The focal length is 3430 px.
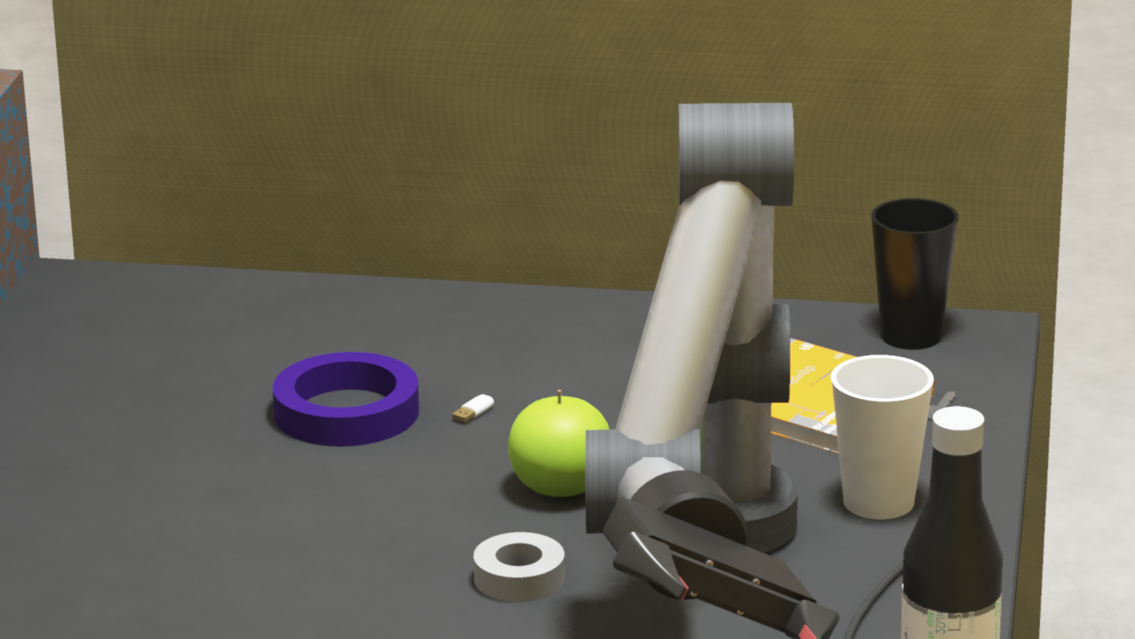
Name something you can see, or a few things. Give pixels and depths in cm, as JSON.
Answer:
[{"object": "cup", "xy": [913, 269], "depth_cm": 260.1}]

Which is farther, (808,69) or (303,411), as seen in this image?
(808,69)

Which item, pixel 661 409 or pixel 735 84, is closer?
pixel 661 409

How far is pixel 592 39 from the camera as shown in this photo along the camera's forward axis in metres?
2.826

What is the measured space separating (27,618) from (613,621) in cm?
39.2

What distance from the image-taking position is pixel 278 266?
2.965 metres

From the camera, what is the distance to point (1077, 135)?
16.764 ft

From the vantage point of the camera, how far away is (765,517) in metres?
2.339

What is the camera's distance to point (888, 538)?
2.372m

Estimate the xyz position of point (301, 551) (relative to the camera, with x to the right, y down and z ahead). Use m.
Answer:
(-0.183, 0.160, 2.370)

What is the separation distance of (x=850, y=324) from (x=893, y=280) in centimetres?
7.9

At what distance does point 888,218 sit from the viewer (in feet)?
8.663

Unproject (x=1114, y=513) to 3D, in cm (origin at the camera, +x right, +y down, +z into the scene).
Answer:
(64.8, 23.0, 406.6)

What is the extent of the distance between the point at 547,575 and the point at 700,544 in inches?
9.31

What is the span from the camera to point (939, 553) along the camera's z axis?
2.047 metres

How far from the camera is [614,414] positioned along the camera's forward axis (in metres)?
2.547

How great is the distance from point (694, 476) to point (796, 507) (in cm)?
23.6

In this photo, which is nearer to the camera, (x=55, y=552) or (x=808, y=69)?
(x=55, y=552)
